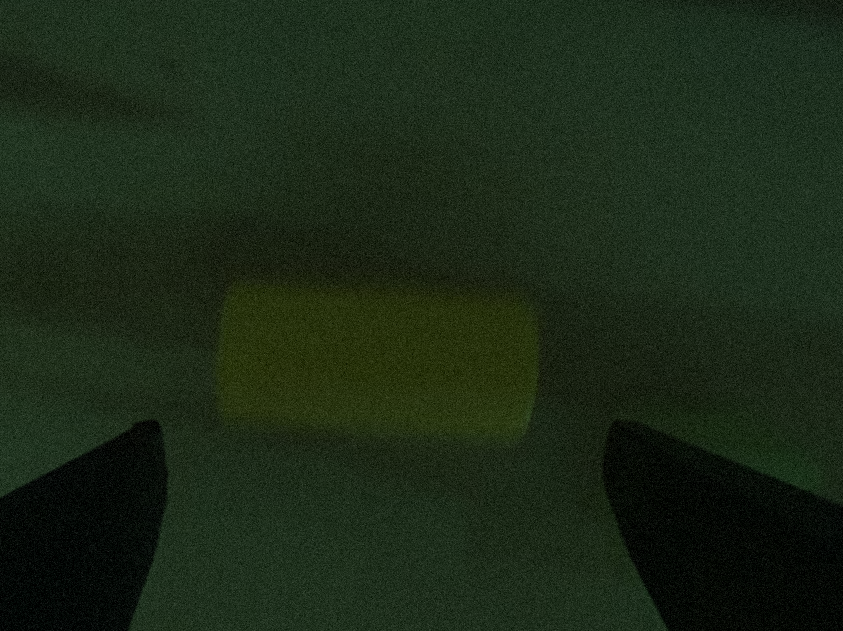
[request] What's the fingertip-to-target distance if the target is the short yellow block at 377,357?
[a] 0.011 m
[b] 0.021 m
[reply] b
